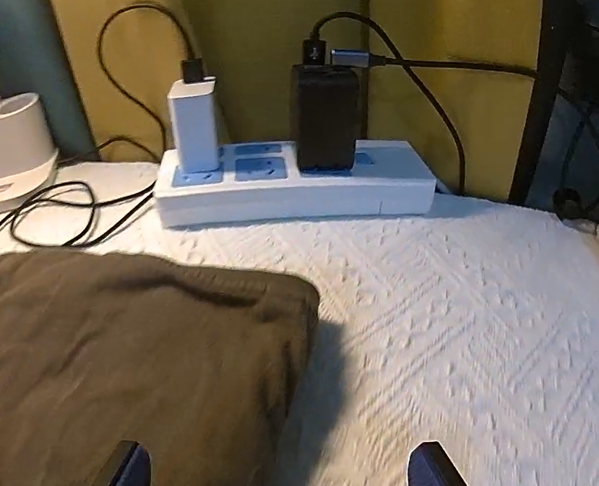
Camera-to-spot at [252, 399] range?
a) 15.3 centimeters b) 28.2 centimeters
a) 15.3 centimeters

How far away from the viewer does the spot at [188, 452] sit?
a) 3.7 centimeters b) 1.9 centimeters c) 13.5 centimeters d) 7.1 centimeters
c) 13.5 centimeters

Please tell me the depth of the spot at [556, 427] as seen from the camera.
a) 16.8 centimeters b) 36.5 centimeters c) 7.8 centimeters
a) 16.8 centimeters

